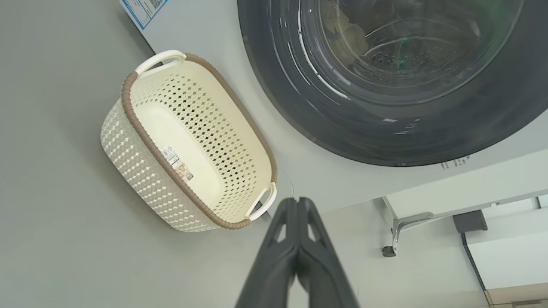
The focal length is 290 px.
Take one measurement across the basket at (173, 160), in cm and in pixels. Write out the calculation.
Physical span: about 24.9 cm
Opposite edges: (135, 190), (243, 107)
Span in pixels = sqrt((243 - 135)^2 + (190 - 107)^2) = 136 px
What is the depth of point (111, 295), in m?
0.416
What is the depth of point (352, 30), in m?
0.476
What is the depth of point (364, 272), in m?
1.097
